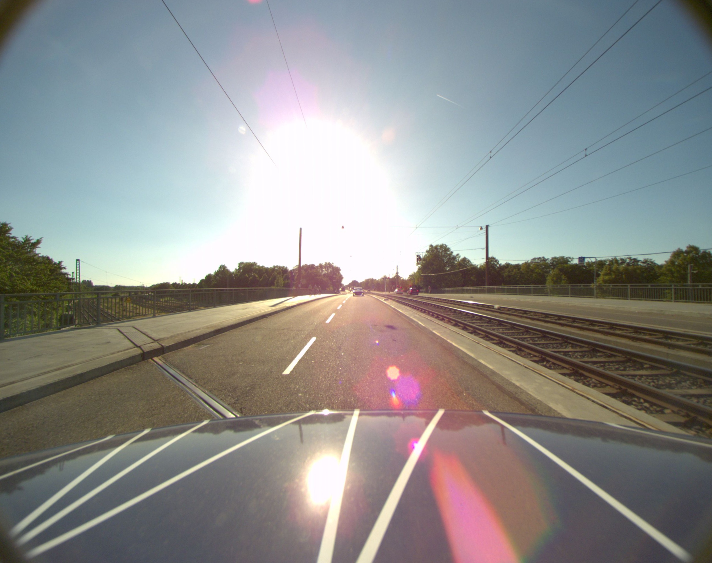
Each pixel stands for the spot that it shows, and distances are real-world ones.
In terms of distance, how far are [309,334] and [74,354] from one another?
549cm

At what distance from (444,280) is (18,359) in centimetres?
6987

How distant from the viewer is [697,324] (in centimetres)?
988

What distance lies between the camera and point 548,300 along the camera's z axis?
2093 cm

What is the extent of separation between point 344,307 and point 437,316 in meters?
7.96

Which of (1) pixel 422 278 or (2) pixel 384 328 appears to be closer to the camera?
(2) pixel 384 328

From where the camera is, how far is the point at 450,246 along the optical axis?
71.6 m

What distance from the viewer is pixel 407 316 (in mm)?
10617

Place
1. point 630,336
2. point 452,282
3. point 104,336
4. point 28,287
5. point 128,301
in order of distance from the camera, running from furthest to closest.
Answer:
1. point 452,282
2. point 28,287
3. point 128,301
4. point 104,336
5. point 630,336

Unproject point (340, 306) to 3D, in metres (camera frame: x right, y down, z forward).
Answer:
(-1.27, 1.65, 18.80)

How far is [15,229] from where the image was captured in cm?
2216

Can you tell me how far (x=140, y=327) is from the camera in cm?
904

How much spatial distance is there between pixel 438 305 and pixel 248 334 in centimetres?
1254

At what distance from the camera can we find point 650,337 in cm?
682

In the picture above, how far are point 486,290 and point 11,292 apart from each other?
5246 cm

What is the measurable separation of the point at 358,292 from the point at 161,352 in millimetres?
34981

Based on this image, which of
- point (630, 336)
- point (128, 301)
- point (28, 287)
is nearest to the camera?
point (630, 336)

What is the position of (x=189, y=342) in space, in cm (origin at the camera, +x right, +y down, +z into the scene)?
(-457, 159, 680)

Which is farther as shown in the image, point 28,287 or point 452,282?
point 452,282

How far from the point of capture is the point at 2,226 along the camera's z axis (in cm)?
2208

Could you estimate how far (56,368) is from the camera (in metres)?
4.75

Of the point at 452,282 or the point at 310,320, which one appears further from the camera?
the point at 452,282

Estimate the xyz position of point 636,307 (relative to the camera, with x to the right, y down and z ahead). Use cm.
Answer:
(1632, 133, 1462)
